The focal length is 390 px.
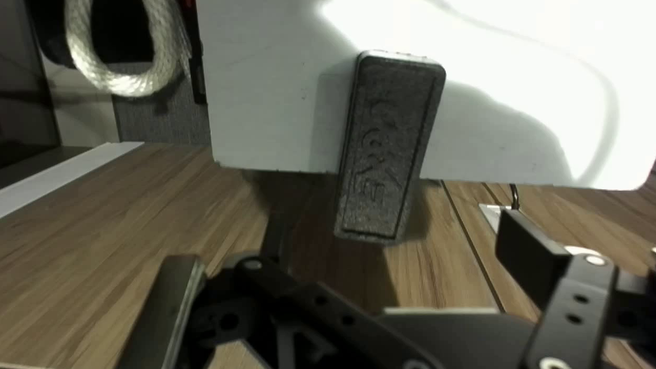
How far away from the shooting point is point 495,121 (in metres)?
0.254

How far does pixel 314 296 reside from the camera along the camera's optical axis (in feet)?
0.303

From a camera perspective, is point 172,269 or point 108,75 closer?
point 172,269

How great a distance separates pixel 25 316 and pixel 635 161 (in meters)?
0.686

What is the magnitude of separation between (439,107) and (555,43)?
0.246ft

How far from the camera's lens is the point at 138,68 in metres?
0.324

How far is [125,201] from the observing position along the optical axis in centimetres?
86.7

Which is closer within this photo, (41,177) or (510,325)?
(510,325)

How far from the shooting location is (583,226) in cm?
81.8

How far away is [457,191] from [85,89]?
1179 mm

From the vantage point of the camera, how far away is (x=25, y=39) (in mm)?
1151

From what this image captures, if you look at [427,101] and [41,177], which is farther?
[41,177]

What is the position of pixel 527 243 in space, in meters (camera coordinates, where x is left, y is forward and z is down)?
(-0.071, 0.137, 0.021)

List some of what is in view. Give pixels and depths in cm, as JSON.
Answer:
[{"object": "block", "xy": [389, 149], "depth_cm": 25.4}]

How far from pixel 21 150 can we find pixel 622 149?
1.468 metres

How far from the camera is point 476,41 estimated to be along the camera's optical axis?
23.7 cm

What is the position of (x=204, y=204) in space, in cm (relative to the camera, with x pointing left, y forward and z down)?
(27.9, 86.6, 4.4)

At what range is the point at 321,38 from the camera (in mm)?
250
